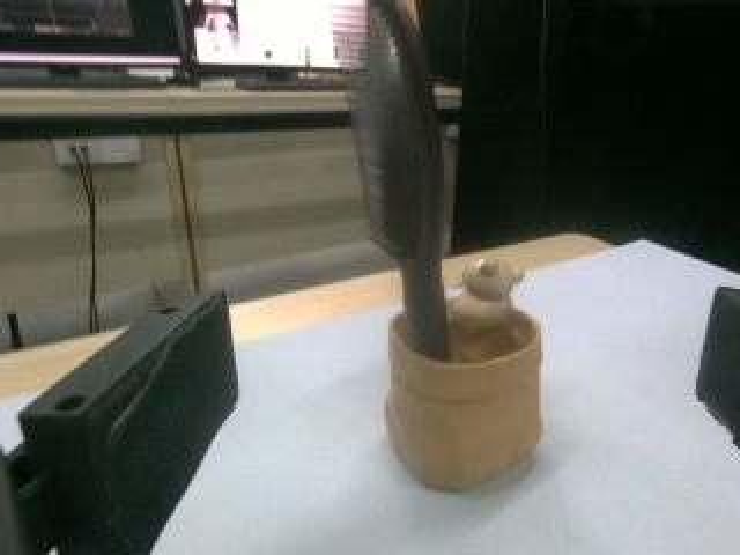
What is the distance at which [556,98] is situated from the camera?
4.458 feet

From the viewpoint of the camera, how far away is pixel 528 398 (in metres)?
0.242

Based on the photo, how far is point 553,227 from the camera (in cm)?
151.8

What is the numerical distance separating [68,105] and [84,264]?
0.391 m

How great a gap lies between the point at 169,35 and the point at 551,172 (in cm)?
120.3

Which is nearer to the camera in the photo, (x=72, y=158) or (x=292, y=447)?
(x=292, y=447)

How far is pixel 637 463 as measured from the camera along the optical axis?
264 mm

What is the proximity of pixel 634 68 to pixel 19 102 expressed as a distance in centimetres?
138.4

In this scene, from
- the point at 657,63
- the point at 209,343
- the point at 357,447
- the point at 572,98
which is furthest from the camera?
the point at 572,98

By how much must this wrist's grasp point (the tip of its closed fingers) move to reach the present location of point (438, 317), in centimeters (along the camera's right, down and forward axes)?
(0.9, 1.0, 10.3)

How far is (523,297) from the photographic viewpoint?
446 millimetres

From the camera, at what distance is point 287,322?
1.464 feet

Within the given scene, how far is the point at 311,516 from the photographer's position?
239 mm

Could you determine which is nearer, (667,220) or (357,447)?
(357,447)

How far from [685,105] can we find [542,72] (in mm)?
385

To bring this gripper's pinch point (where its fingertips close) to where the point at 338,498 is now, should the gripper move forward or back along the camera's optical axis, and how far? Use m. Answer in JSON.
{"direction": "forward", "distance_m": 0.136}

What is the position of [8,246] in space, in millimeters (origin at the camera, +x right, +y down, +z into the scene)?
(-816, -71, 1213)

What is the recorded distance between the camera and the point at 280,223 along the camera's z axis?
62.10 inches

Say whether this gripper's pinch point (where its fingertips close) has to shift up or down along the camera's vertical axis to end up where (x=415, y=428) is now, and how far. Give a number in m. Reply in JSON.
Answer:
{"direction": "down", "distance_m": 0.066}

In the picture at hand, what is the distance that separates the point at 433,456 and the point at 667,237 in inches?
45.65

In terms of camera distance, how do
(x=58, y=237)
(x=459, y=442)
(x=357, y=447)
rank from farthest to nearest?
1. (x=58, y=237)
2. (x=357, y=447)
3. (x=459, y=442)

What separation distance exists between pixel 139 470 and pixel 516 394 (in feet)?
0.646

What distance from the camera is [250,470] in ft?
0.870

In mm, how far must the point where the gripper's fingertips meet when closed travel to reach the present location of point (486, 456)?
154

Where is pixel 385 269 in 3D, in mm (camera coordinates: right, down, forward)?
(67, -34, 2092)

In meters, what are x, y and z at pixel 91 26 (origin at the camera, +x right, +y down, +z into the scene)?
(-0.763, -0.692, 1.450)

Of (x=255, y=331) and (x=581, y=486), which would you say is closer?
(x=581, y=486)
